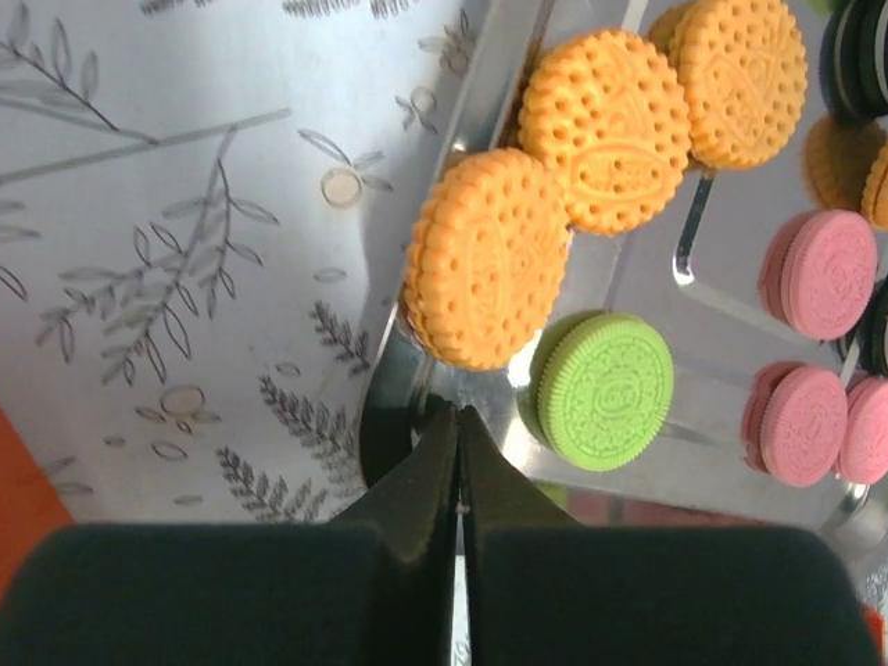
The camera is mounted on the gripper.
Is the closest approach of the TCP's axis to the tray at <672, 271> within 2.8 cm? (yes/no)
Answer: No.
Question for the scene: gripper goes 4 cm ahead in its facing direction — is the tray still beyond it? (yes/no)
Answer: Yes.
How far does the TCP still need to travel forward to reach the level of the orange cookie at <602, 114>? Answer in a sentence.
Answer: Only counting the approach direction, the orange cookie at <602, 114> is forward of the fingertip plane by 4.8 cm.
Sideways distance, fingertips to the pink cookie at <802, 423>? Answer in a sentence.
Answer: To be in line with the pink cookie at <802, 423>, the fingertips should slide 12.3 cm right.
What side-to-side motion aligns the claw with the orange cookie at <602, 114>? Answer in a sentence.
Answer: The left/right displacement of the orange cookie at <602, 114> relative to the tool tip is 3.3 cm right.
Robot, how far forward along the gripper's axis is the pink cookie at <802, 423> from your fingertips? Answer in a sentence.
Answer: The forward distance from the fingertips along the gripper's pointing direction to the pink cookie at <802, 423> is 3.3 cm.
